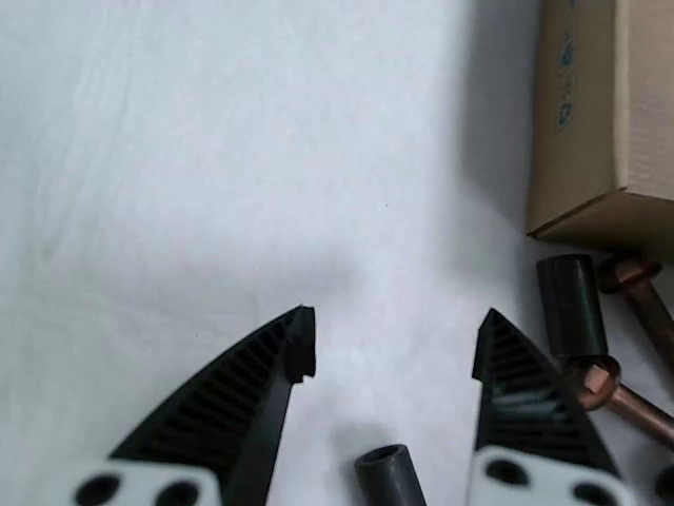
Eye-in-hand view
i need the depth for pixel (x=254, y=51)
Around 17.6 cm
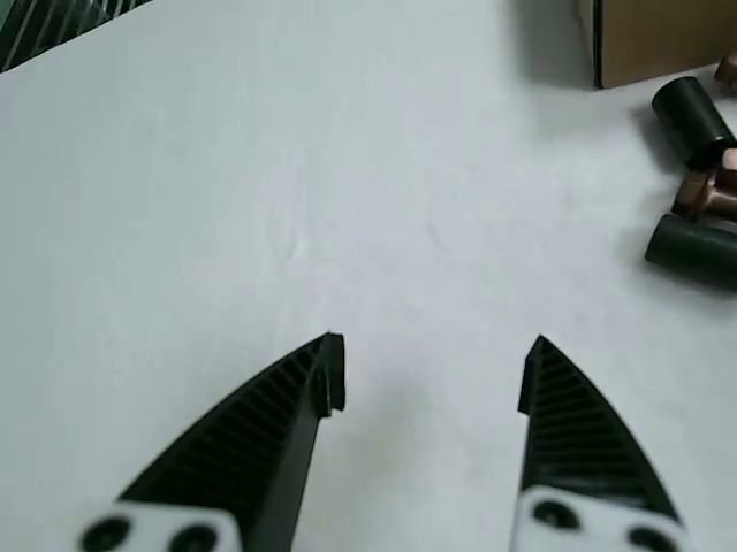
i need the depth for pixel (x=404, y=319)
Around 21.2 cm
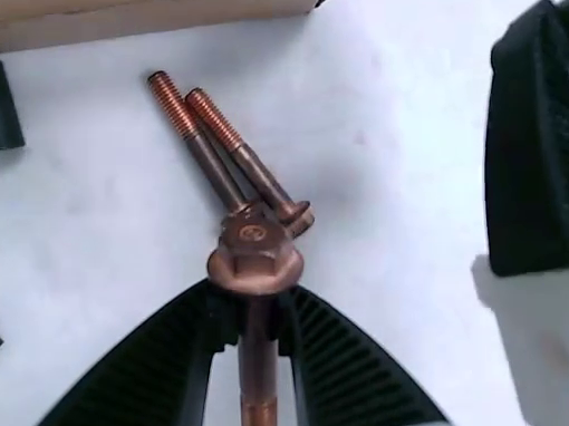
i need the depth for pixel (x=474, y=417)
Around 25.8 cm
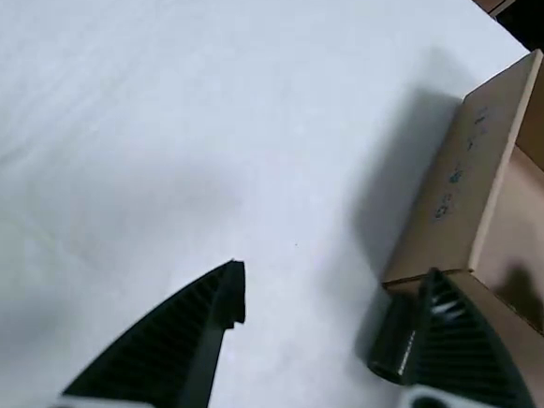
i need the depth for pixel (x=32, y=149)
Around 14.7 cm
